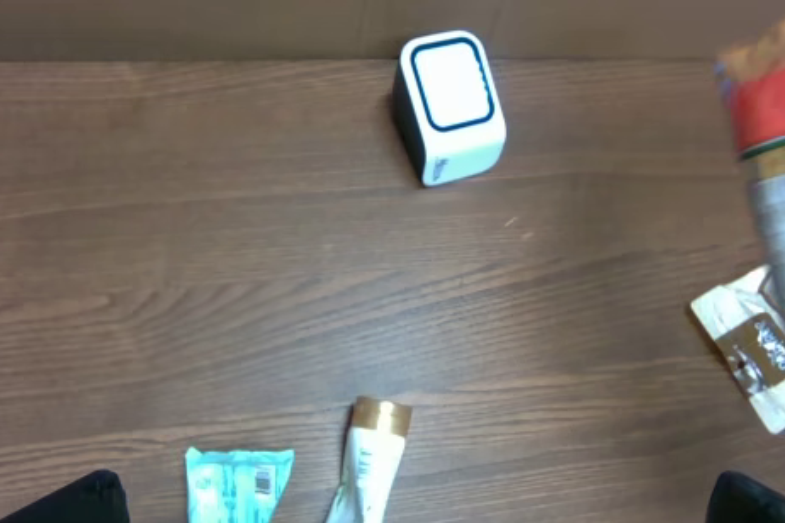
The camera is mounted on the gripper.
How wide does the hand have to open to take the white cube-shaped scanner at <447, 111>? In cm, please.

10.4

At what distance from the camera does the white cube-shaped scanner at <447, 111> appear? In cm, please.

52.9

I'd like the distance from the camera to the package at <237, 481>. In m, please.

0.439

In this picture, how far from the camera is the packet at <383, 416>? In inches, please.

18.6

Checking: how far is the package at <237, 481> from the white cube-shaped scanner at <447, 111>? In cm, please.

38.2

